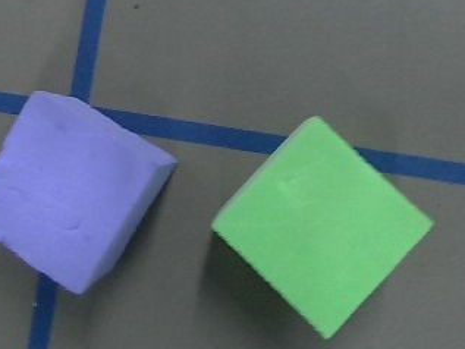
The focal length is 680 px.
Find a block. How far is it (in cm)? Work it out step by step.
Pixel: (69, 185)
Edges: (24, 260), (109, 119)
Apparent span = √((109 − 24)² + (260 − 119)²) = 165 px
Physical span ≈ 5.9 cm
Distance = focal length × physical span / apparent span = 680 × 5.9 / 165 = 24.3 cm
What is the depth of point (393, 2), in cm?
29.7
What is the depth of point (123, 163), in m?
0.25
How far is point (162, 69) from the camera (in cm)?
30.4
